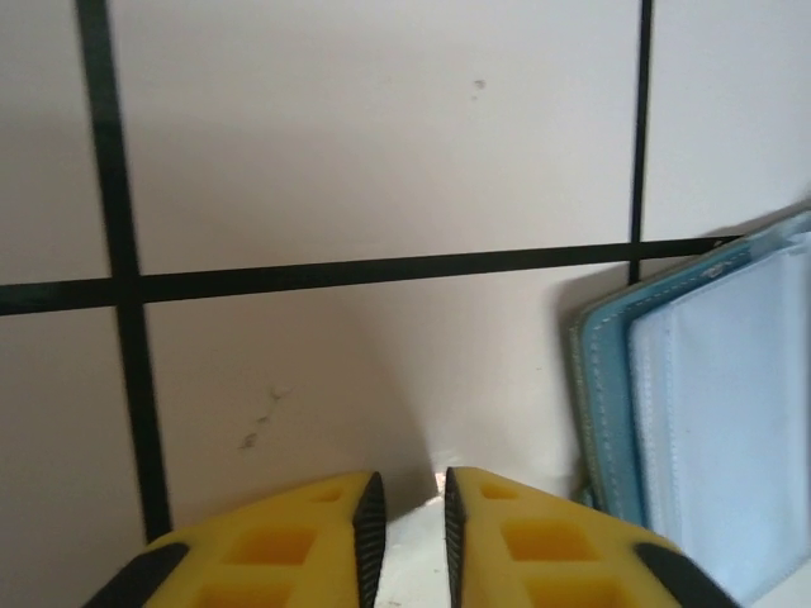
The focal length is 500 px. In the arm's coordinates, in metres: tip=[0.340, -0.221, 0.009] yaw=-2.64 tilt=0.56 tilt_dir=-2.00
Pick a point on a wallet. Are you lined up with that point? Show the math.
Wallet: pixel (691, 361)
Spot straight below the gripper: (408, 487)
Error right in the picture ~ 0.071 m
Error up in the picture ~ 0.018 m
Picture right, in the arm's axes = (cos(yaw), sin(yaw)) = (cos(-2.64), sin(-2.64)) = (-0.877, -0.481)
Picture up, in the arm's axes = (-sin(yaw), cos(yaw)) = (0.481, -0.877)
Move = error right * picture right + error up * picture up = 0.071 * (-0.877, -0.481) + 0.018 * (0.481, -0.877) = (-0.054, -0.050) m
Goal = tip + move = (0.340, -0.221) + (-0.054, -0.050) = (0.286, -0.271) m
Distance to move = sqrt((-0.054)**2 + (-0.050)**2) = 0.074 m
Lined up (within 0.02 m)? 0.074 >= 0.02, so no
